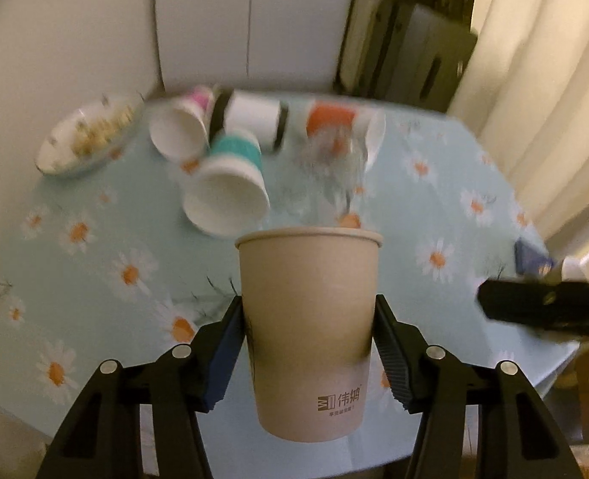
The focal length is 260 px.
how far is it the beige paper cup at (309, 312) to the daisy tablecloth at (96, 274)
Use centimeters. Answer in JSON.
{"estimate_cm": 23.3}
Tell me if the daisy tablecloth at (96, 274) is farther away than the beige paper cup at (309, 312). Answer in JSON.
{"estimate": true}
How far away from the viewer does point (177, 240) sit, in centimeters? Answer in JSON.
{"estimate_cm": 23.6}
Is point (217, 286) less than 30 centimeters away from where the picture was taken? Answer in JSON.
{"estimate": true}
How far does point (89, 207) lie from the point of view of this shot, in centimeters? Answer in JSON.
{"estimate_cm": 24.7}
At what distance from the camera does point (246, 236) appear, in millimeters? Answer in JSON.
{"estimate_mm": 100}
